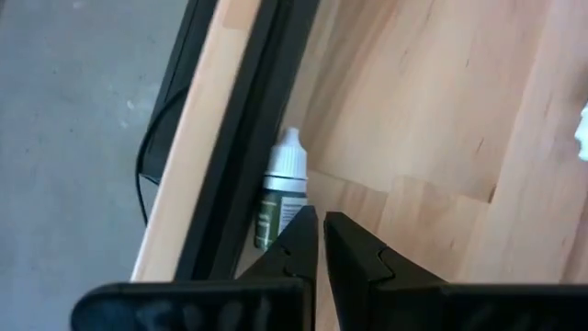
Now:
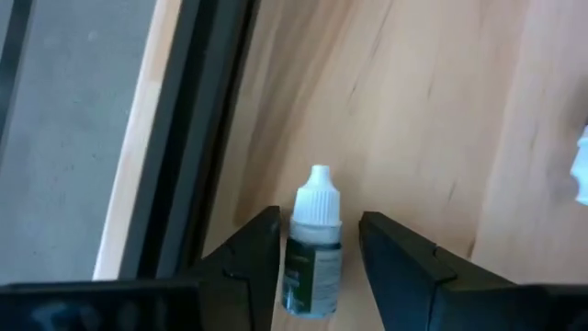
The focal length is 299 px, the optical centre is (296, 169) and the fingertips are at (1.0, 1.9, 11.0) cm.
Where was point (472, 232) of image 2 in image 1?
[494, 180]
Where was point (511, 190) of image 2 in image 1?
[526, 148]
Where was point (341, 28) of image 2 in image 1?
out of view
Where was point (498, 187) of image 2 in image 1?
[516, 145]
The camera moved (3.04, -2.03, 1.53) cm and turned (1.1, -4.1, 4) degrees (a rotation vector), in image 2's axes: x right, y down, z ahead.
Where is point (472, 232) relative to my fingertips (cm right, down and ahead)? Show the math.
Match in image 1: (494, 180)
Lens distortion: small
Corrected for the turn = (494, 180) rotated by (-1.1, 4.1, -4) degrees = (527, 171)
Shift in y = 171 - 232 = -61 px
Pixels from centre = 171 - 169 = 2 px
Depth = (focal length * move down - pixels from centre * move ahead) / shift = (299 * (-2.03) - 2 * 1.53) / (-61) = (-606.97 - 3.06) / (-61) = -610.03 / (-61) = 10.0 cm
Right of the camera = (x - centre x) * depth / focal length = (472 - 296) * 10.0 / 299 = 5.9 cm
Down from the camera = (y - centre y) * depth / focal length = (232 - 169) * 10.0 / 299 = 2.1 cm
Offset = (right, down, depth) - fingertips = (5.9, 2.1, 10.0) - (1.0, 1.9, 11.0) = (4.9, 0.2, -1.0) cm
Between the fingers? maybe
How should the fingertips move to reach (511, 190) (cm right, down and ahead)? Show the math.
Match in image 1: (526, 148)
Lens distortion: small
Corrected for the turn = (526, 148) rotated by (-1.1, 4.1, -4) degrees = (560, 135)
Shift in y = 135 - 190 = -55 px
Pixels from centre = 135 - 169 = -34 px
Depth = (focal length * move down - pixels from centre * move ahead) / shift = (299 * (-2.03) - (-34) * 1.53) / (-55) = (-606.97 - (-52.02)) / (-55) = -554.95 / (-55) = 10.1 cm
Right of the camera = (x - centre x) * depth / focal length = (511 - 296) * 10.1 / 299 = 7.3 cm
Down from the camera = (y - centre y) * depth / focal length = (190 - 169) * 10.1 / 299 = 0.7 cm
Offset = (right, down, depth) - fingertips = (7.3, 0.7, 10.1) - (1.0, 1.9, 11.0) = (6.3, -1.2, -0.9) cm
Between the fingers? no
